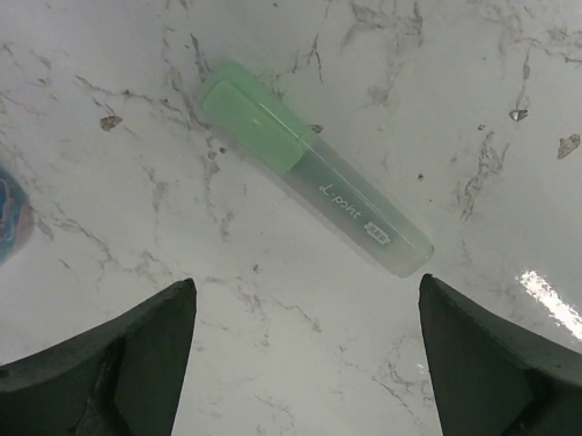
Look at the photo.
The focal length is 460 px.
> Range to the point at column 139, row 331? Report lengths in centimetres. Just the number.
10.1
> I'd like the distance from the camera to the point at column 450, row 282. Report lengths in centimetres. Just the number.
21.4
> Report the depth value at the point at column 72, row 238. Report lengths in centimetres. Just the number.
23.2
